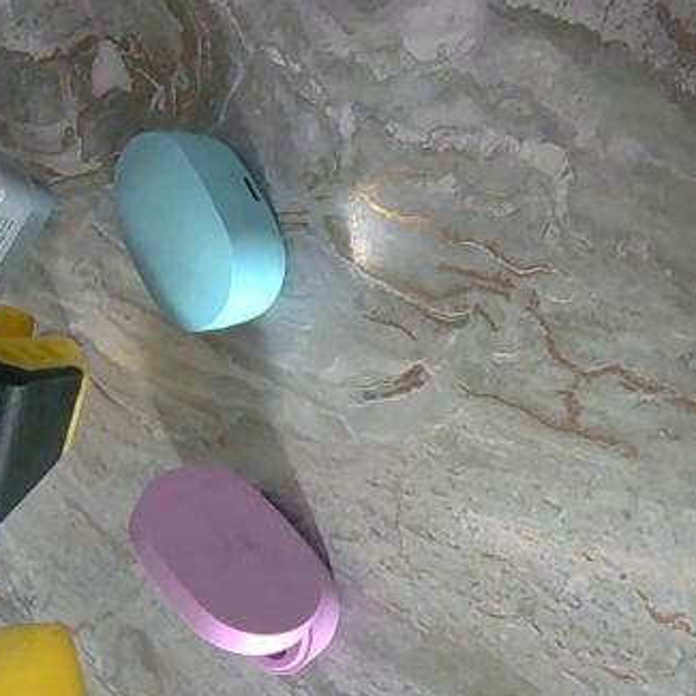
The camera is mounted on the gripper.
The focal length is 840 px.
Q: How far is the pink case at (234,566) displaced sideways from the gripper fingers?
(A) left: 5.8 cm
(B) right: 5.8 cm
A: (A) left: 5.8 cm
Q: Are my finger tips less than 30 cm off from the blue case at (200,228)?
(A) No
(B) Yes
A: (B) Yes
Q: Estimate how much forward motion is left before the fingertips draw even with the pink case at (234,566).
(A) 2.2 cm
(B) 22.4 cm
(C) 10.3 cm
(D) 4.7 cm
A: (C) 10.3 cm
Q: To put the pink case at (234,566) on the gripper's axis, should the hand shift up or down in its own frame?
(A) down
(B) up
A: (A) down
